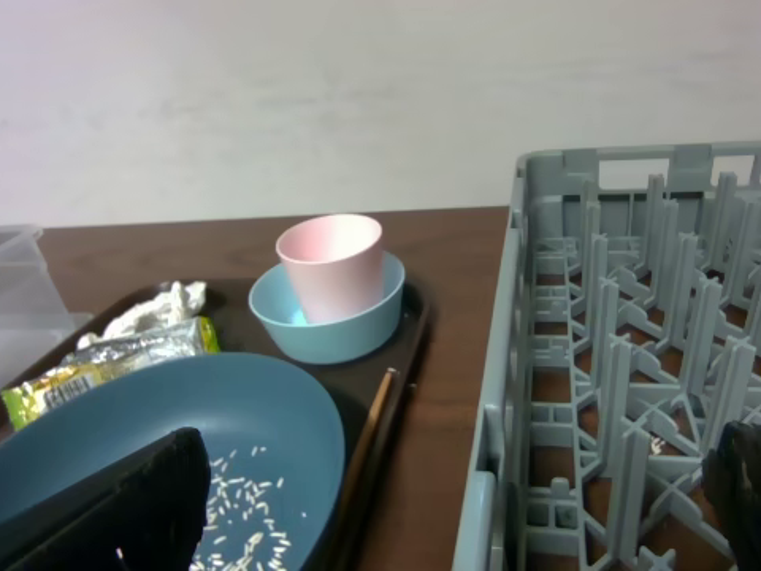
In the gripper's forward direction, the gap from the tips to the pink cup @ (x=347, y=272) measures 247 millimeters.
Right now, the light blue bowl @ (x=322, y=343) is 280 millimeters from the gripper tips.
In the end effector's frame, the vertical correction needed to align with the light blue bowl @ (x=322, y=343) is 117 millimeters down.
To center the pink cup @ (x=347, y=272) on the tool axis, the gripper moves 71 millimeters left and 66 millimeters down.
